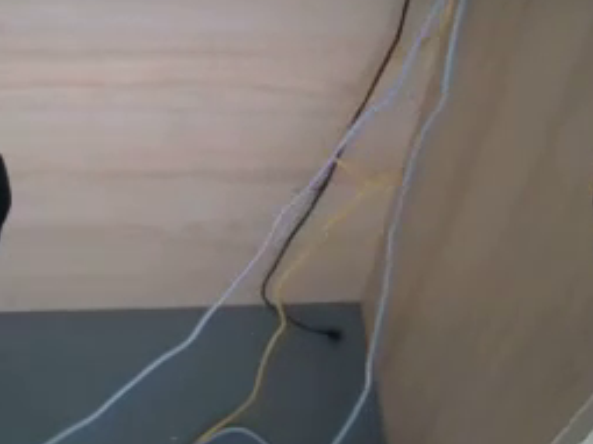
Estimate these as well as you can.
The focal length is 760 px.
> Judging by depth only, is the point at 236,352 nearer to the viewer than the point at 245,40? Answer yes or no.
no
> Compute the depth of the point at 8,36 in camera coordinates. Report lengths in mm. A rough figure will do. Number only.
847
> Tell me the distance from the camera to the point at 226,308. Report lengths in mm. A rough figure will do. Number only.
1256
